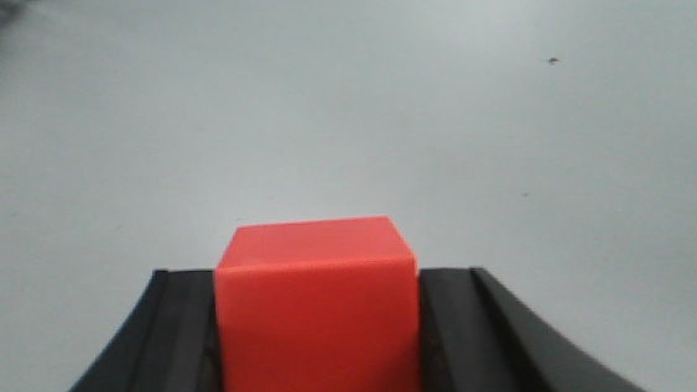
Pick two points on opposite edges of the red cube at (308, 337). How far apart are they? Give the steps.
Actual size ~ 3.2 cm
Edges: (220, 344), (418, 330)
Size in pixels = sqrt((418 - 220)**2 + (344 - 330)**2) = 198 px
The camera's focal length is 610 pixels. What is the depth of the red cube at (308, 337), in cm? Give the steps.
Depth = focal length * actual size / size in pixels = 610 * 3.2 / 198 = 9.9 cm
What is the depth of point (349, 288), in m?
0.097
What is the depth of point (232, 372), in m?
0.099
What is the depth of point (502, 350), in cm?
8.6
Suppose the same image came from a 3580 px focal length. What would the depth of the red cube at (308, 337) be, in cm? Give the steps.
Depth = focal length * actual size / size in pixels = 3580 * 3.2 / 198 = 57.9 cm
